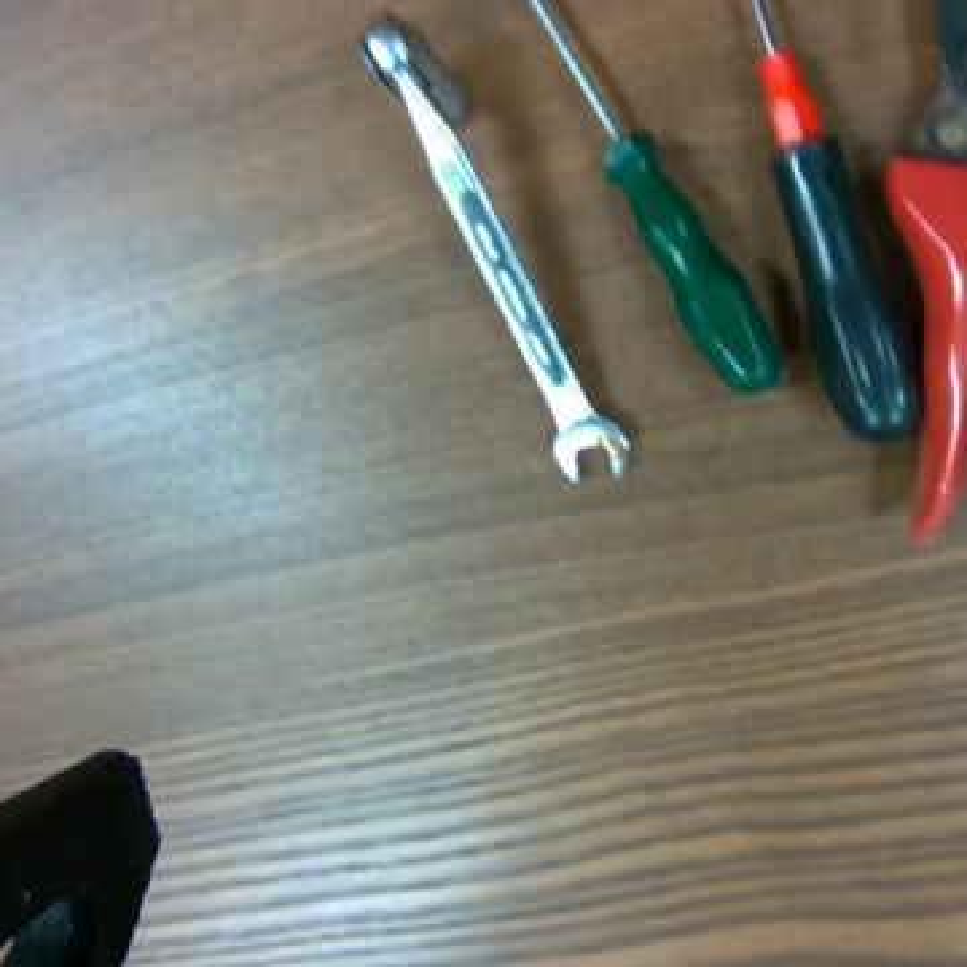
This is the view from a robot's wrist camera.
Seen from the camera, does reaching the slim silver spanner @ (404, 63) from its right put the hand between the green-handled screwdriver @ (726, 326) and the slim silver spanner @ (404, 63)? yes
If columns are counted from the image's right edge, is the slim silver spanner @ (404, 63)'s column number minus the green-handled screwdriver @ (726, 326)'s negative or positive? positive
